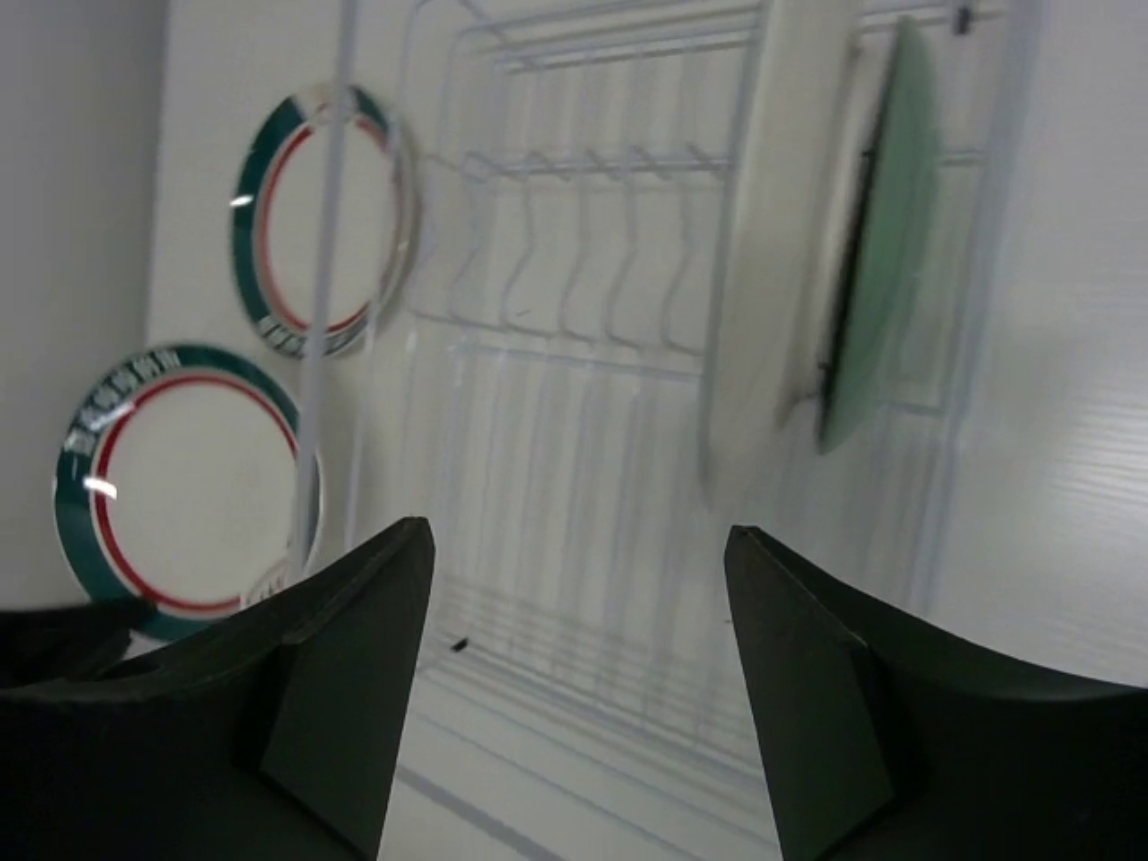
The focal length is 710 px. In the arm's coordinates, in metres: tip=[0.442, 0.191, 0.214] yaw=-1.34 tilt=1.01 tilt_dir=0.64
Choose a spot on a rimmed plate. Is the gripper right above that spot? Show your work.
Rimmed plate: at (173, 497)
Spot straight below the gripper: (829, 495)
Error right in the image: about -0.422 m
Error up in the image: about -0.006 m
Image right, in the arm's axes = (cos(yaw), sin(yaw)) = (cos(-1.34), sin(-1.34)) = (0.229, -0.973)
Image up, in the arm's axes = (-sin(yaw), cos(yaw)) = (0.973, 0.229)
Move = error right * image right + error up * image up = -0.422 * (0.229, -0.973) + (-0.006) * (0.973, 0.229) = (-0.102, 0.409) m
Goal = tip + move = (0.442, 0.191) + (-0.102, 0.409) = (0.340, 0.600) m
Distance to move = sqrt((-0.102)^2 + 0.409^2) = 0.422 m
Lined up (within 0.02 m)? 0.422 >= 0.02, so no
